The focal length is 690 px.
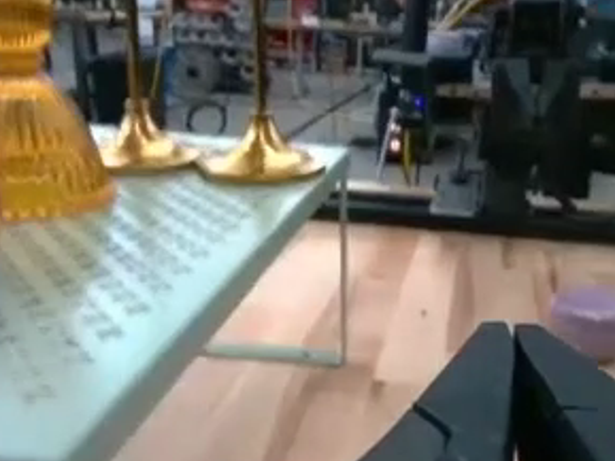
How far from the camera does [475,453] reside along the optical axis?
6.3 cm

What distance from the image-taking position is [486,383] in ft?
0.26

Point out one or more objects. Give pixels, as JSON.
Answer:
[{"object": "purple holder", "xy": [590, 319]}, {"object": "amber holder", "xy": [18, 96]}, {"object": "green stand", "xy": [43, 321]}]

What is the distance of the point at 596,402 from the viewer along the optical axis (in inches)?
2.82

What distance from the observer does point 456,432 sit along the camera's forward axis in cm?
6.7

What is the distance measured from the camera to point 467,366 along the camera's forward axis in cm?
8.5
